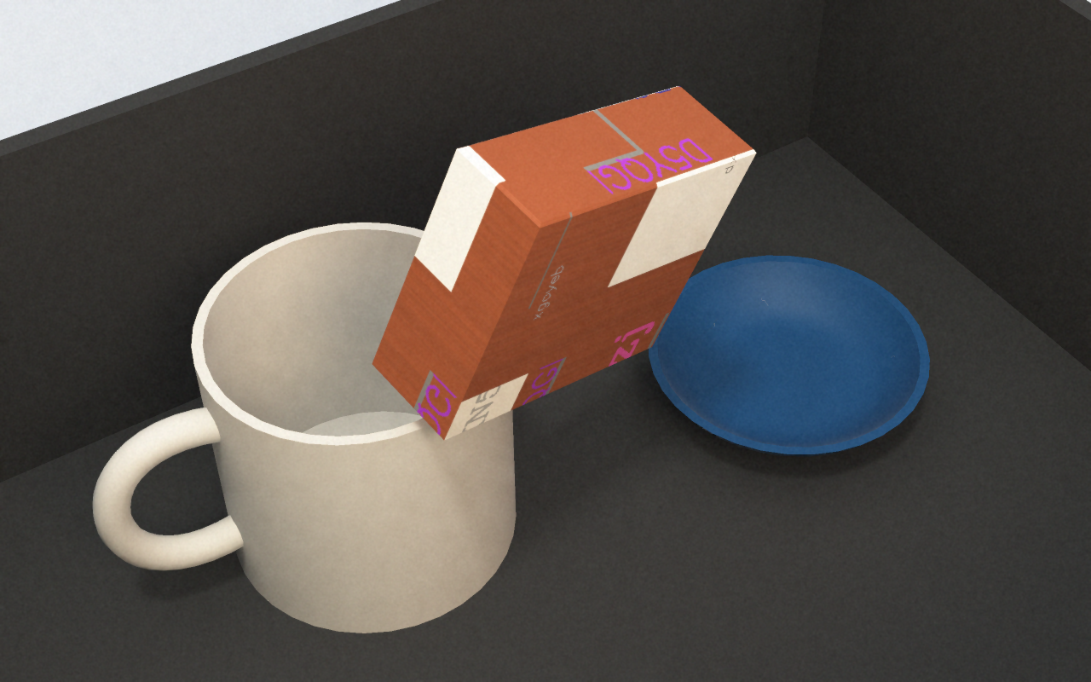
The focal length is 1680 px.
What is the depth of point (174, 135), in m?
0.48
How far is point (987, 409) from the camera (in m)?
0.54
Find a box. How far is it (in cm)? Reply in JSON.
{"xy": [557, 255], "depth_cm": 38.4}
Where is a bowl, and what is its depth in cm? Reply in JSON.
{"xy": [790, 355], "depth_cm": 55.3}
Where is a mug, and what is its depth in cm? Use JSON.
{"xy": [315, 496], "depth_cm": 43.9}
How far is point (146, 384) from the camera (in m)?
0.53
